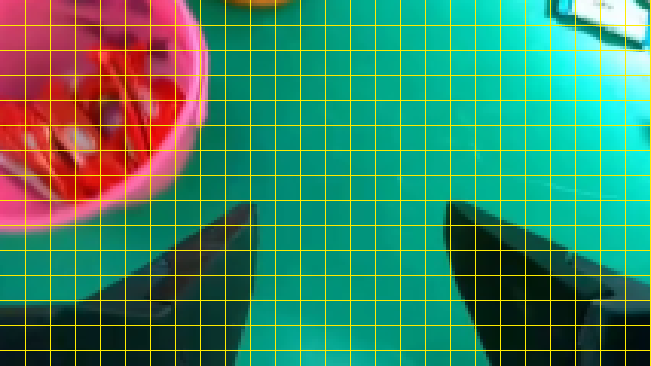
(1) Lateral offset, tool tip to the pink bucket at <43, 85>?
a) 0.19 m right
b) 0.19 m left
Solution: b) 0.19 m left
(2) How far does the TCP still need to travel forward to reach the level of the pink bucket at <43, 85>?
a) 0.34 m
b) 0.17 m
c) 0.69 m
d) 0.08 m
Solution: b) 0.17 m
